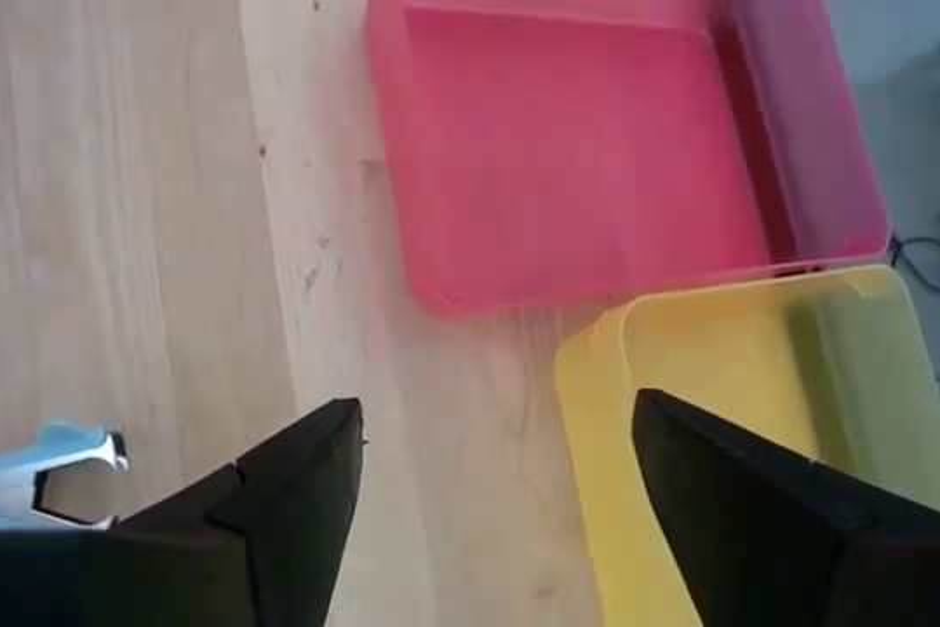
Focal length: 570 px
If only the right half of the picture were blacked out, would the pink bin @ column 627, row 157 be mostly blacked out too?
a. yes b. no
a.
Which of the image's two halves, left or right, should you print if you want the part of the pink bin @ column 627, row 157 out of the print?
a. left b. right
a.
